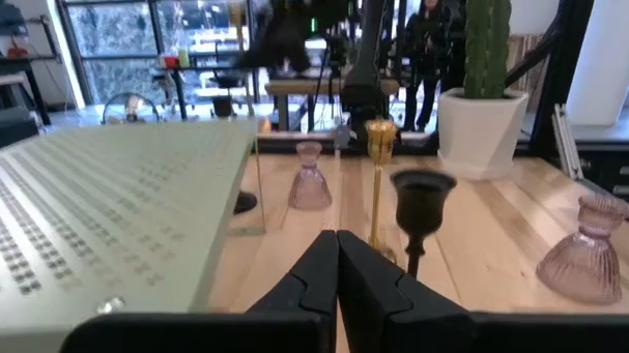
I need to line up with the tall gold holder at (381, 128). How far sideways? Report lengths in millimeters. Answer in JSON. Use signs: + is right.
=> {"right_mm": 64}
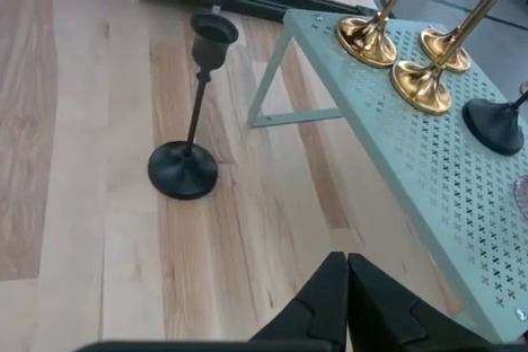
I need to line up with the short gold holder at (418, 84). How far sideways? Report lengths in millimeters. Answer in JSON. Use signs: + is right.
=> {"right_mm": 84}
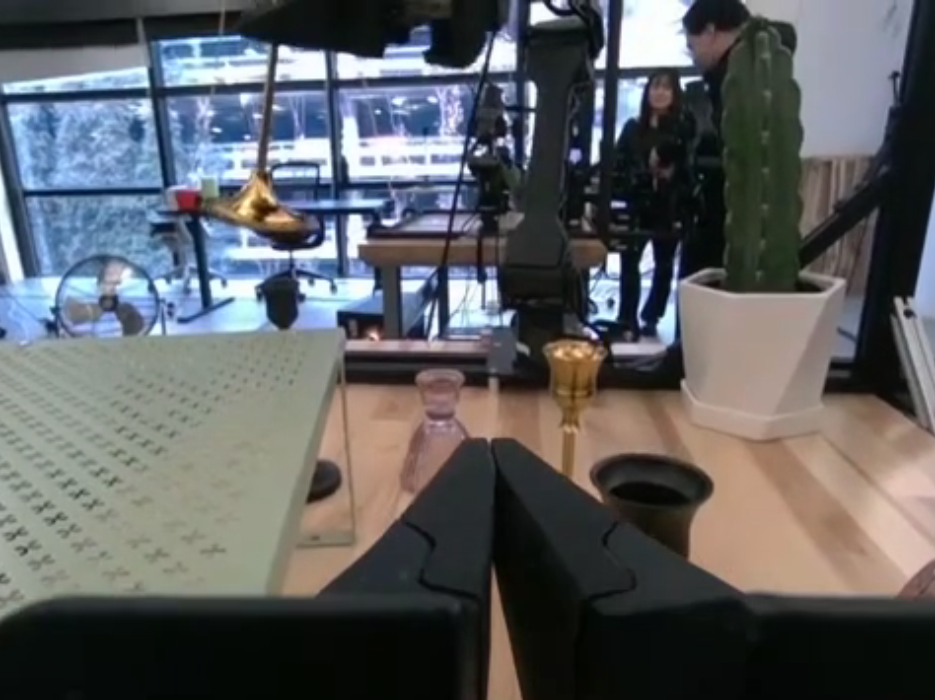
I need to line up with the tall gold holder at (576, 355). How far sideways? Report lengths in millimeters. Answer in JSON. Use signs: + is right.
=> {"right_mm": 66}
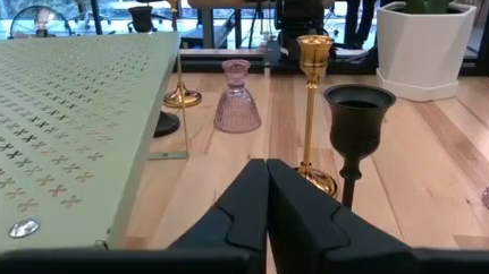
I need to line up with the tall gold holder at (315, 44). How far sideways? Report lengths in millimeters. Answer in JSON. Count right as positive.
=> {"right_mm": 63}
